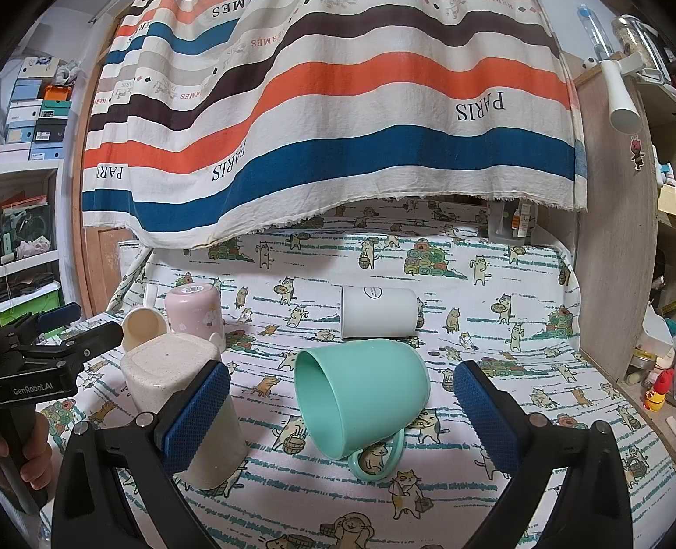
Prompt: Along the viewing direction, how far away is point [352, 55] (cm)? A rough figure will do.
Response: 35 centimeters

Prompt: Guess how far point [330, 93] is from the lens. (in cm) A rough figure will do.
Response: 36 centimeters

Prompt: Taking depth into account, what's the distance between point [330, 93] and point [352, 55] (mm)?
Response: 96 millimeters

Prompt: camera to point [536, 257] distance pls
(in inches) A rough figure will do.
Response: 15 inches

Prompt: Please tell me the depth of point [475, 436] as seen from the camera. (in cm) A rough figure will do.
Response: 19 centimeters

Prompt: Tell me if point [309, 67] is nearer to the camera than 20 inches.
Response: yes

